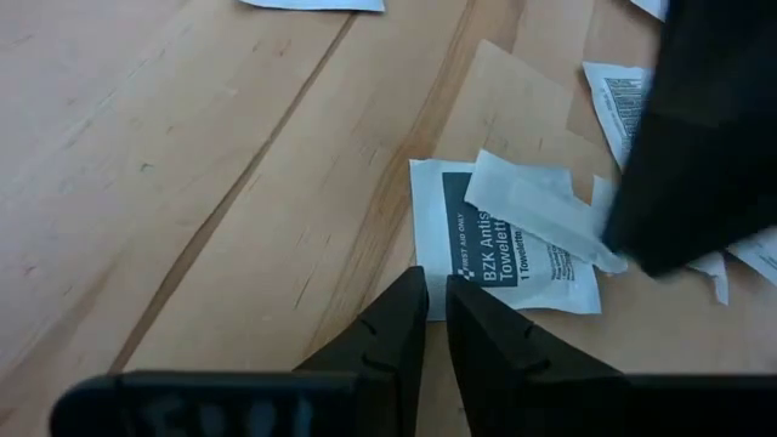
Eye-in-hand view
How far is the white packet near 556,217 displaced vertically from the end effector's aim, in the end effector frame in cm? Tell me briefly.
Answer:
A correction of 1.7 cm up.
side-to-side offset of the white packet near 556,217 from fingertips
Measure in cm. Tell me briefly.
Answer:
It comes to 3.8 cm to the right.
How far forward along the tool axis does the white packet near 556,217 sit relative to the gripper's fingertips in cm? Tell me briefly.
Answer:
The white packet near 556,217: 1.3 cm.
